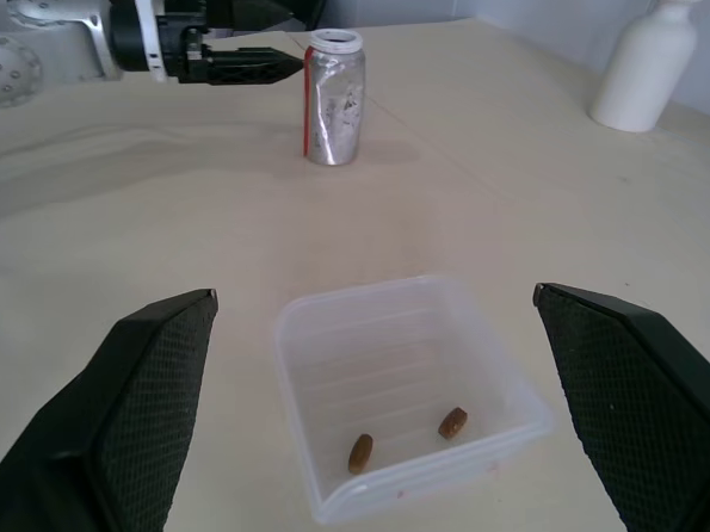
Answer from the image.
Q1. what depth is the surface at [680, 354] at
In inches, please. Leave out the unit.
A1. 2.7

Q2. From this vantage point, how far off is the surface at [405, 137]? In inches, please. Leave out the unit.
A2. 19.6

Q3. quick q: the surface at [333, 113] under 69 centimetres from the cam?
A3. Yes

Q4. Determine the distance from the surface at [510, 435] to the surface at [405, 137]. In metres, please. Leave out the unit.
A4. 0.348

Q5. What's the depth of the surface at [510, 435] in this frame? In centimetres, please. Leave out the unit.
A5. 22.8

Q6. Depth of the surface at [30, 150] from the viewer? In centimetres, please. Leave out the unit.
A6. 41.3

